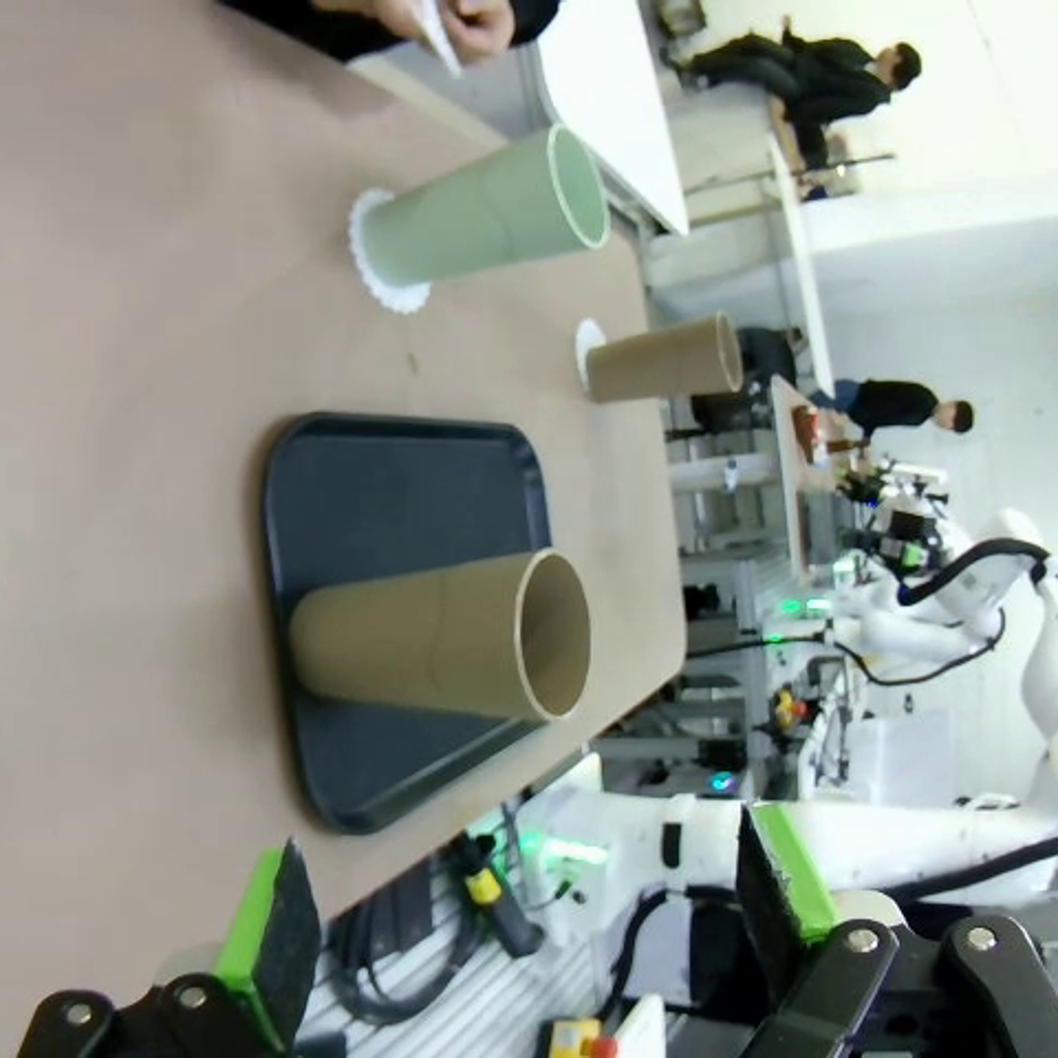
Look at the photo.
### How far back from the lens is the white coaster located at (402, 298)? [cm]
about 57.8 cm

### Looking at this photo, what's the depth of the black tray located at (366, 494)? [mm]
about 526 mm

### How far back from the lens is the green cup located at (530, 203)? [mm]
about 469 mm

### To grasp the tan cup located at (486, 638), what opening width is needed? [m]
about 0.071 m

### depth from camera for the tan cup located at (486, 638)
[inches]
about 14.4 in

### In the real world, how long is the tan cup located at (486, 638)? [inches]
about 6.5 in

